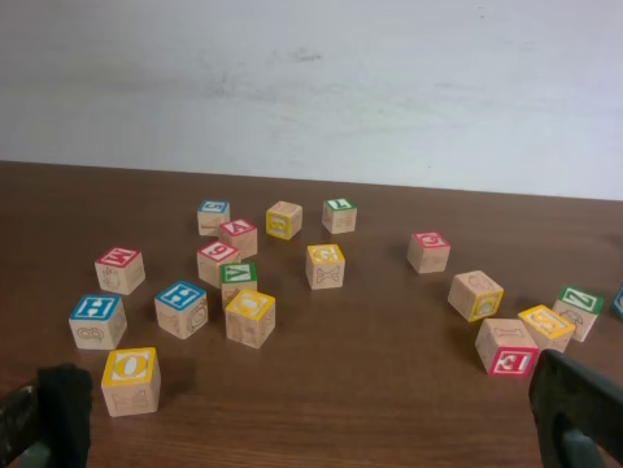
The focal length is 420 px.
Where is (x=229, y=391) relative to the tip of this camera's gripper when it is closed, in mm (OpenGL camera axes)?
(-54, -77, -198)

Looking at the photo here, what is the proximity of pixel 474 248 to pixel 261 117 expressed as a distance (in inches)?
12.84

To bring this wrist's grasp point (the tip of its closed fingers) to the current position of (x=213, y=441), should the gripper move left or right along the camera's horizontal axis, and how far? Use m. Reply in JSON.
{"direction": "left", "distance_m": 0.057}

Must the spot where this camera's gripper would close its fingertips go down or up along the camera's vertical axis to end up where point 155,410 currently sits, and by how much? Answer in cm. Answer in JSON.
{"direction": "down", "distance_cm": 8.2}

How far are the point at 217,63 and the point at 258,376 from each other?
41.7 centimetres

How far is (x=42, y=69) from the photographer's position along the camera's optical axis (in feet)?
1.86

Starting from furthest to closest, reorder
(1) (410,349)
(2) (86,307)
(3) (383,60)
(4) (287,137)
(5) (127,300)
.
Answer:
(4) (287,137), (3) (383,60), (5) (127,300), (1) (410,349), (2) (86,307)

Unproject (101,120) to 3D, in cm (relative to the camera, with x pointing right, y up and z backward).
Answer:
(-30.4, 16.5, -59.8)

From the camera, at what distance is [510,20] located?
51.1 cm

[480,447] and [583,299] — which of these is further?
[583,299]

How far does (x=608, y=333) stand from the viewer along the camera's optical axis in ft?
1.22

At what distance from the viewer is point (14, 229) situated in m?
0.46

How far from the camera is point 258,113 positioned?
0.58 m

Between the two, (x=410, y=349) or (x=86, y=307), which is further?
(x=410, y=349)

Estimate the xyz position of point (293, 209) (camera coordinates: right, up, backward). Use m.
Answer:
(-0.020, 0.027, -0.471)

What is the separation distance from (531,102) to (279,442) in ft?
1.72

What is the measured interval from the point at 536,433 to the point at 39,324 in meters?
0.37

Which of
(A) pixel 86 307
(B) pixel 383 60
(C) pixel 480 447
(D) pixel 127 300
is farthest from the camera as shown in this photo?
(B) pixel 383 60

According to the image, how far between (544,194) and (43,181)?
2.354ft

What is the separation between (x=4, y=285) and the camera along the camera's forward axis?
1.239 ft

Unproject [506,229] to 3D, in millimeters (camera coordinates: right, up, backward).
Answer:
(241, 6, -528)

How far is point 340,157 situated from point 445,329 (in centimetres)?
31.8

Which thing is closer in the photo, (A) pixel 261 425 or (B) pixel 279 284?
(A) pixel 261 425

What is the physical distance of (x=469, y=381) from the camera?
317 millimetres

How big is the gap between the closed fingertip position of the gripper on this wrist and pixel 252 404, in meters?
0.21

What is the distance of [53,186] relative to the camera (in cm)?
56.5

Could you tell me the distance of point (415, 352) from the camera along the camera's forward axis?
1.109 ft
